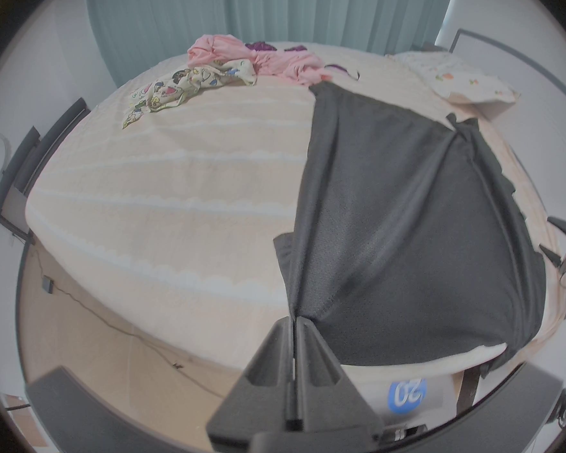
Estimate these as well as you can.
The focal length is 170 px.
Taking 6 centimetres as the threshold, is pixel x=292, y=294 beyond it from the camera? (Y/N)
Y.
